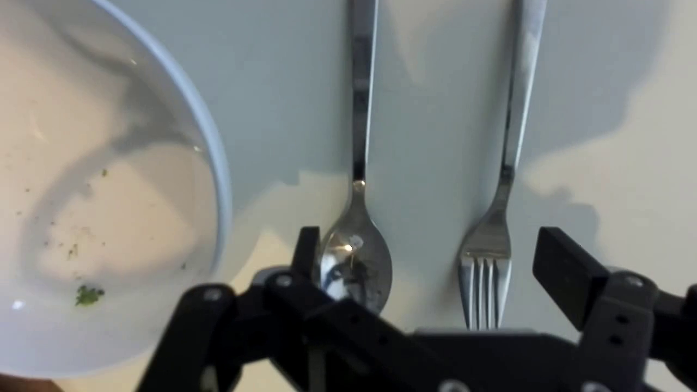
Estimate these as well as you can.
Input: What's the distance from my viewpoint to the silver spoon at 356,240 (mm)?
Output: 216 mm
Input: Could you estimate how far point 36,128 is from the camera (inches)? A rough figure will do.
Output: 8 in
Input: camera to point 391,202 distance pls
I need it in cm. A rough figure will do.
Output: 21 cm
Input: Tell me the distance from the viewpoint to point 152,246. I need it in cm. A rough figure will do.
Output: 22 cm
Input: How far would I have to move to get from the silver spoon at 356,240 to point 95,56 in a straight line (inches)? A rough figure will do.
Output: 6 in
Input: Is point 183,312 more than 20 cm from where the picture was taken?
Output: no
